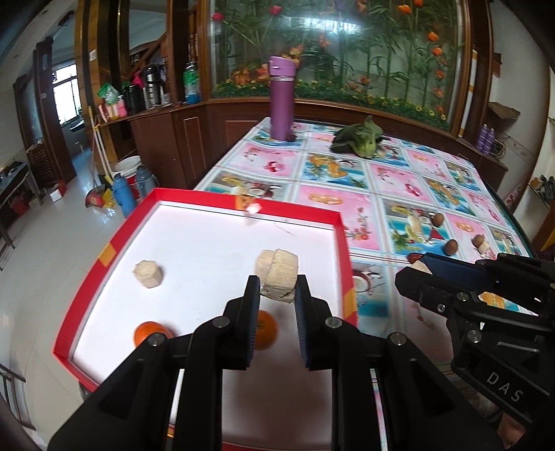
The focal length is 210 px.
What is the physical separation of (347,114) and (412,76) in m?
0.60

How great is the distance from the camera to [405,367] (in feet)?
0.16

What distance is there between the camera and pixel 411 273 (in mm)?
102

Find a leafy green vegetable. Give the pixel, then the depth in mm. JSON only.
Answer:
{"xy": [359, 141], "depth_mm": 434}

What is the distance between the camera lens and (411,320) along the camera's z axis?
17.7 cm

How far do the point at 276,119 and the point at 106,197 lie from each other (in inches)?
75.31

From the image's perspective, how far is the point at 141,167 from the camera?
130.3 cm

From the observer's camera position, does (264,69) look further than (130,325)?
Yes

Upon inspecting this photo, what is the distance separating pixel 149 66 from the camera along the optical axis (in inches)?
42.78

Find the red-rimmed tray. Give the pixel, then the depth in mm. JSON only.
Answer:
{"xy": [341, 249], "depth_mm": 228}

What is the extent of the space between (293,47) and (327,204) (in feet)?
4.02

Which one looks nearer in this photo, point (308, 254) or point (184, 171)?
point (308, 254)

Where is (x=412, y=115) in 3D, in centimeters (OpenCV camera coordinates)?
(92.2, -76.5, 106.5)

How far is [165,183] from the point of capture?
5.006 feet

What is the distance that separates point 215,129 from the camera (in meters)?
1.33

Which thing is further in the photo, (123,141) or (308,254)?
(123,141)

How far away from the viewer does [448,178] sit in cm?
43.3

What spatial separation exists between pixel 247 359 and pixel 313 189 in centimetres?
31.0

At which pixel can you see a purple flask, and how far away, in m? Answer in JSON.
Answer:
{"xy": [282, 99], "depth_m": 0.449}

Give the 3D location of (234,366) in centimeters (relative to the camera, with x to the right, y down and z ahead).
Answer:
(-1.5, 5.1, 6.6)
